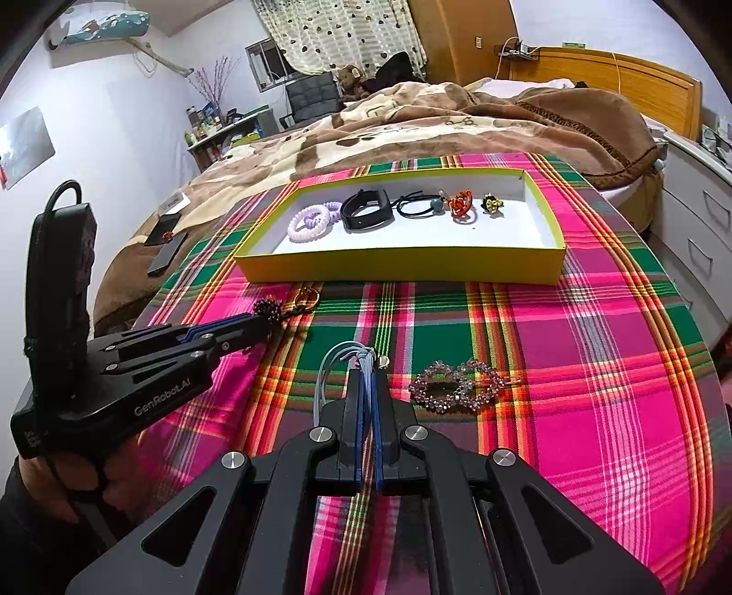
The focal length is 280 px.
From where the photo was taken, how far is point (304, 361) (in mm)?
184

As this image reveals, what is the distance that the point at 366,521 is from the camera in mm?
106

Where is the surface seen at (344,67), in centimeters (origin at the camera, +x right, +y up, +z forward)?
(-16.8, 206.8, 177.3)

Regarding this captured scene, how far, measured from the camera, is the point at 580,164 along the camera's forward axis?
443 millimetres

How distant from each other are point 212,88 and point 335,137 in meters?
2.174

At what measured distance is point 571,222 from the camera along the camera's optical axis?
215 millimetres

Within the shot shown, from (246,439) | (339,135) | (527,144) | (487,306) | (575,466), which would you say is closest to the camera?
(575,466)

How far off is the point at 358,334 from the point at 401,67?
8.687 ft

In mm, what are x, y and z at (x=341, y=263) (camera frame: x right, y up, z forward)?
(-18, 34, 215)

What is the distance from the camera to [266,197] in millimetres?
449

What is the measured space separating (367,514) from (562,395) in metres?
0.120

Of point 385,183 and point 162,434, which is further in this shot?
point 385,183

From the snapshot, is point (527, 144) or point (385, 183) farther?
point (527, 144)

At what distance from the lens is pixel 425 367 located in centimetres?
16.0

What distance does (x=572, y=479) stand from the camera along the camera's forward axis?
8.9cm

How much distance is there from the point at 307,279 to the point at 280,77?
2.764m

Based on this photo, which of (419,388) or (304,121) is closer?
(419,388)

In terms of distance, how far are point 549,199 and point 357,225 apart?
8.65 inches

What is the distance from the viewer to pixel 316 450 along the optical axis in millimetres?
71

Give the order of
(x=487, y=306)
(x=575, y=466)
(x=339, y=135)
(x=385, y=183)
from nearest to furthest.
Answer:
(x=575, y=466) < (x=487, y=306) < (x=385, y=183) < (x=339, y=135)

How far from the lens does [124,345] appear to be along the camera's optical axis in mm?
127

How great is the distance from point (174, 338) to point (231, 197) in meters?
0.676

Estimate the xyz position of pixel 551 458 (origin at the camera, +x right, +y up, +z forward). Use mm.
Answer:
(93, -75, 102)
